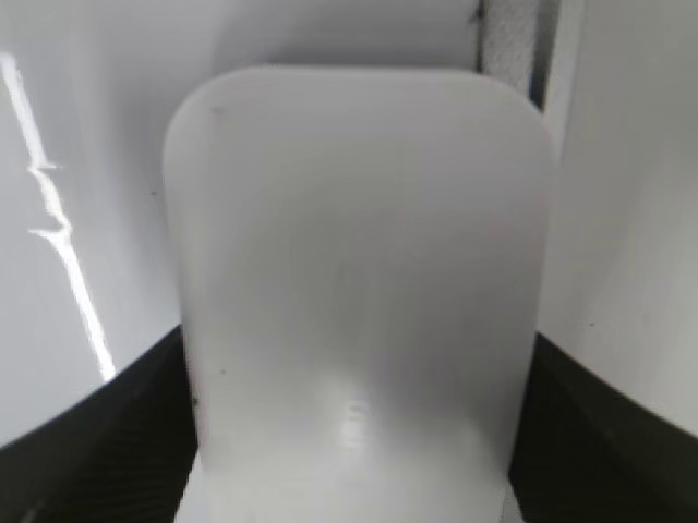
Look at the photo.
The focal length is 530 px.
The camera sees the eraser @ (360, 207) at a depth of 3 in.
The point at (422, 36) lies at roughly 4 in from the camera.
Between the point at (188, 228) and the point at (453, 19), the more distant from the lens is the point at (453, 19).
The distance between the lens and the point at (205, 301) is 4 in.
